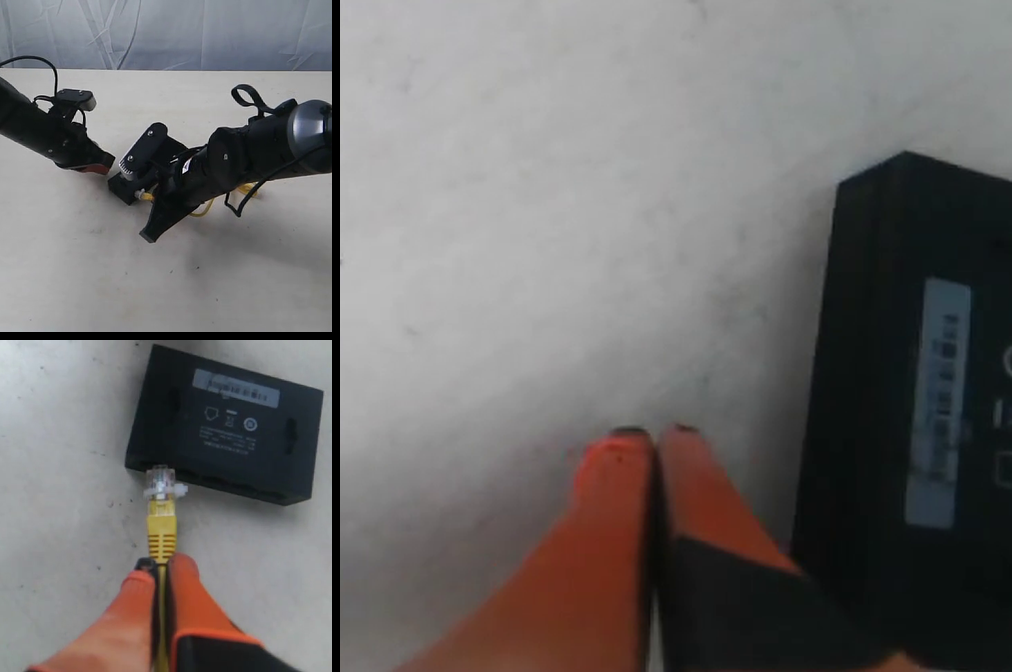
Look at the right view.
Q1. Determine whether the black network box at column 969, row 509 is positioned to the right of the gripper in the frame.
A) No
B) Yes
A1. B

